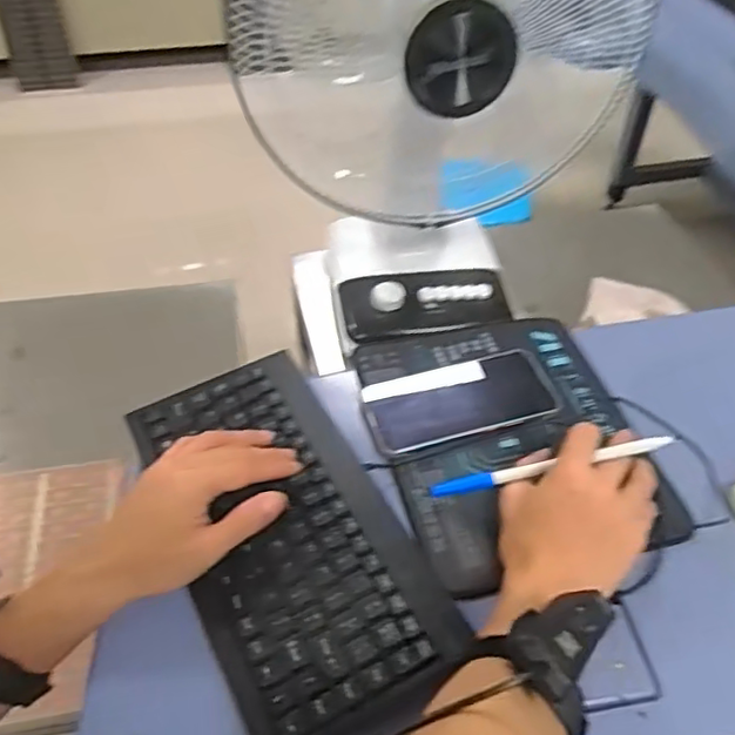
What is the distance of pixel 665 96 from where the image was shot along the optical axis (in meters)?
1.89

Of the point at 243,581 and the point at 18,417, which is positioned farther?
the point at 18,417

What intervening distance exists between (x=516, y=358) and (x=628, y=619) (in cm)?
24.0

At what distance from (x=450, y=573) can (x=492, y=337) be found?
0.25 meters

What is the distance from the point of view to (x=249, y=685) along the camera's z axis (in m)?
0.43

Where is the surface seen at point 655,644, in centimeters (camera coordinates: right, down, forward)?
(19.2, 18.4, 46.9)

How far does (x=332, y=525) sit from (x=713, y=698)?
266 millimetres

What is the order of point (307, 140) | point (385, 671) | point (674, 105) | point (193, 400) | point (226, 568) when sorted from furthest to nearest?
point (674, 105)
point (307, 140)
point (193, 400)
point (226, 568)
point (385, 671)

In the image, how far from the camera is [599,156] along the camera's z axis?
2.24 m

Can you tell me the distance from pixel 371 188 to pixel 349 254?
224mm

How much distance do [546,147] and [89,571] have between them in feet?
2.39

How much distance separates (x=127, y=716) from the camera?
0.43 metres

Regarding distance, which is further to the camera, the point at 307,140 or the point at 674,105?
the point at 674,105

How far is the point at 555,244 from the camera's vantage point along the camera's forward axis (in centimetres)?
119.7

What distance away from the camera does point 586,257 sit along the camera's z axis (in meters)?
1.19

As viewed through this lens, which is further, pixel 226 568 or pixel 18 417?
pixel 18 417

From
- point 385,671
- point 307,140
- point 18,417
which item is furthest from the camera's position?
point 18,417

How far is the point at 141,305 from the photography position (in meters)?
1.06

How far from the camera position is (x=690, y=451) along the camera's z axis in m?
0.60

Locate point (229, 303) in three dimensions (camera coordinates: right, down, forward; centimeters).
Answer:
(-20.7, -9.6, 105.7)

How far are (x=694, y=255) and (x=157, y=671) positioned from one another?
128.3 centimetres

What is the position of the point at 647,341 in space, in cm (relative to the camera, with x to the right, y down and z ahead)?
(26.3, -2.5, 66.3)

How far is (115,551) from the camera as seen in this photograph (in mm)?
446
